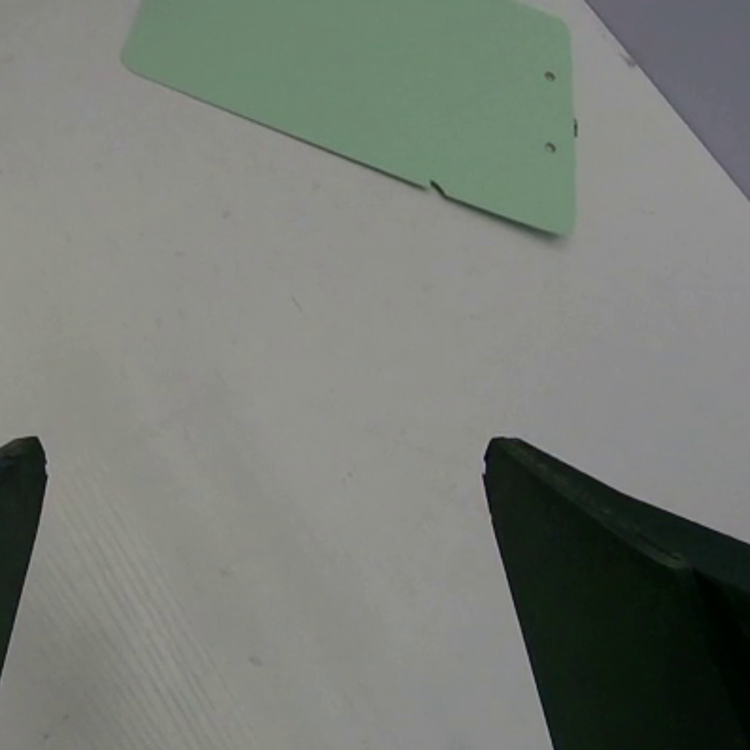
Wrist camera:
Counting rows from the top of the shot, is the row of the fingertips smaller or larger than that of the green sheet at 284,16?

The row number is larger for the fingertips.

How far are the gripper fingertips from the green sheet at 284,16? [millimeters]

I'd put it at 415mm.

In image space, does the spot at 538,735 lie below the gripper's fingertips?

Yes.

